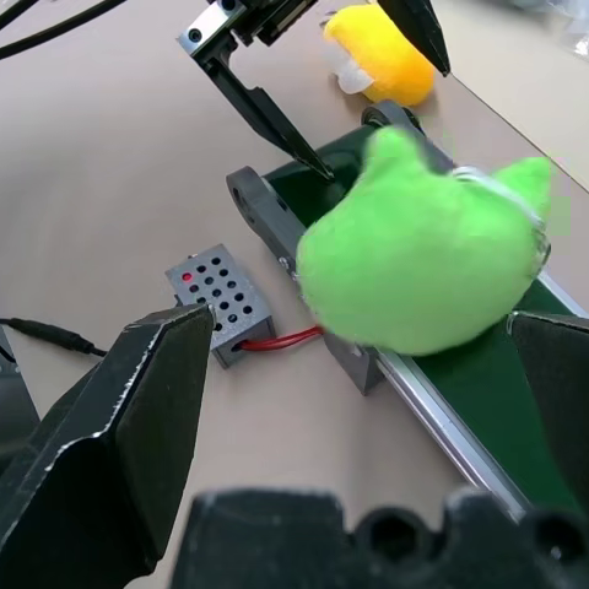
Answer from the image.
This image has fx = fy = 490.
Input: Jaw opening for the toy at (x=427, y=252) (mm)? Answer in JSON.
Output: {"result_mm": 93}
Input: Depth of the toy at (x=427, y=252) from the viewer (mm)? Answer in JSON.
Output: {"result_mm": 171}
